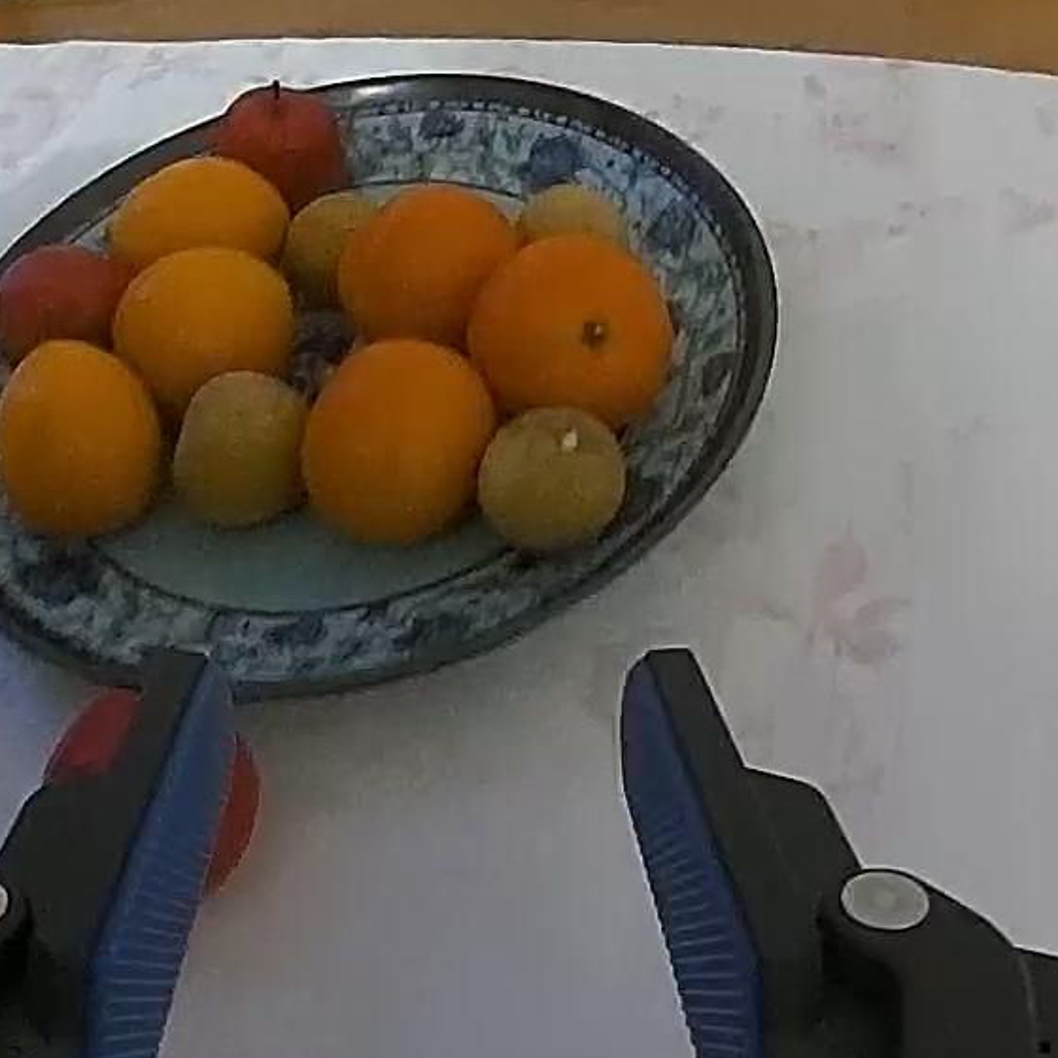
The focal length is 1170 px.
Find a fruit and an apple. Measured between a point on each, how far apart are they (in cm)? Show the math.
Fruit: at (405, 422), depth ≈ 18.7 cm
Apple: at (278, 133), depth ≈ 25.6 cm
Gap across the image ≈ 6.9 cm
Depth gap = 25.6 − 18.7 = 6.9 cm
Straight-line distance = √(gap across the image² + depth gap²) = √(6.9² + 6.9²) = 9.8 cm
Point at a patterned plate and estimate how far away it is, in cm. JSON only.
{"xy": [299, 611], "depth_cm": 19.4}
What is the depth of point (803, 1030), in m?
0.067
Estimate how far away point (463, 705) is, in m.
0.182
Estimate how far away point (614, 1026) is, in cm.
14.0
